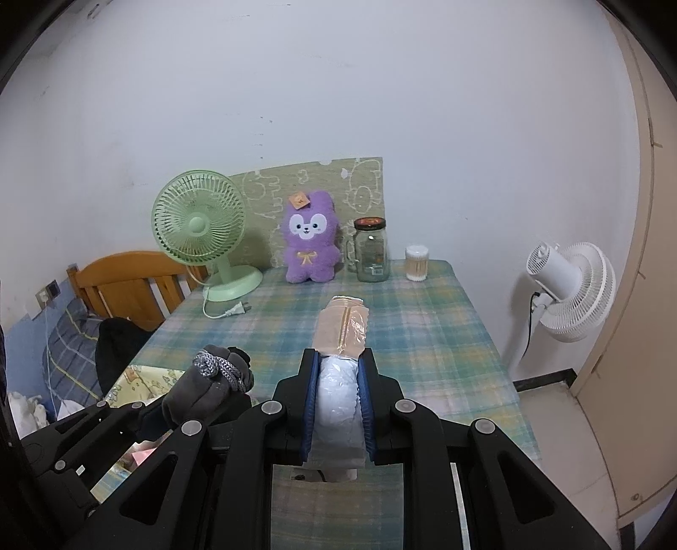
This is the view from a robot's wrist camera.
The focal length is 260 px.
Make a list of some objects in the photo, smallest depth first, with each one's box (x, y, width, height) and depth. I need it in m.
green electric fan: [152, 170, 110, 133], 0.460 m
cotton swab container: [405, 245, 24, 36], 0.563 m
glass jar: [349, 217, 41, 65], 0.578 m
purple plush toy: [282, 190, 59, 93], 0.592 m
green patterned board: [229, 157, 156, 111], 0.612 m
wooden chair: [67, 251, 140, 79], 0.804 m

